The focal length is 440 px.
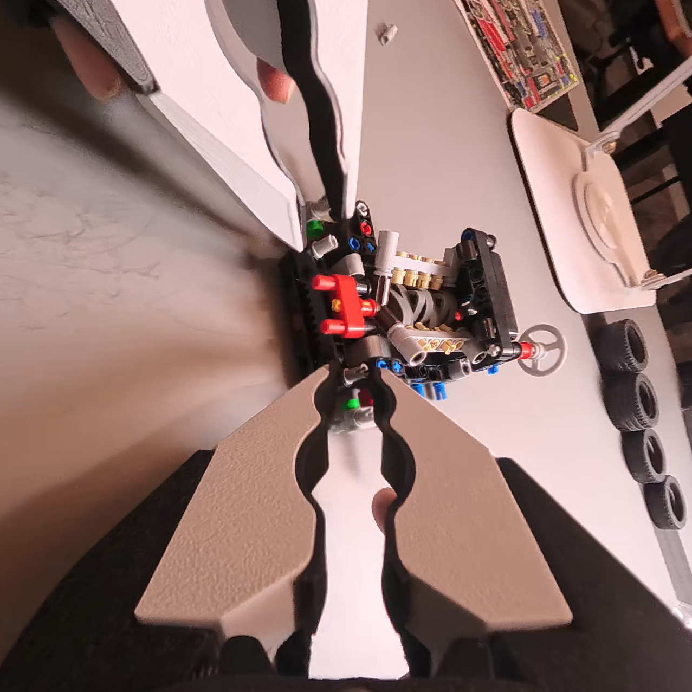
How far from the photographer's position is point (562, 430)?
0.276 meters

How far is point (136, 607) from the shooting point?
0.198 ft

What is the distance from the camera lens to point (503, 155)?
1.100 ft

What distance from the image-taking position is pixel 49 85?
0.494 ft

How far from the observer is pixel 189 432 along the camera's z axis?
0.137m

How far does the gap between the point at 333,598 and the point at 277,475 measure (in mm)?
87

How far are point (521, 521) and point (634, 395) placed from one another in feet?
0.977

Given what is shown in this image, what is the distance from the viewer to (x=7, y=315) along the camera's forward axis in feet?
0.395

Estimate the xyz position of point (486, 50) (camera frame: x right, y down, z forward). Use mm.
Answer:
(108, -219, 368)

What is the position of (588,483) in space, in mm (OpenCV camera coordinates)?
(164, 94, 277)

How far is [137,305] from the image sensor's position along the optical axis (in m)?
0.142

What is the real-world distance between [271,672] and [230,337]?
117mm

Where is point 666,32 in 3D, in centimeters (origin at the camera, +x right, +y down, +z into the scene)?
(89.7, -84.8, 133.7)

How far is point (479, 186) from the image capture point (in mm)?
300

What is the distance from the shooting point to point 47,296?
0.420 feet

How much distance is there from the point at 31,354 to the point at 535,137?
38.0cm
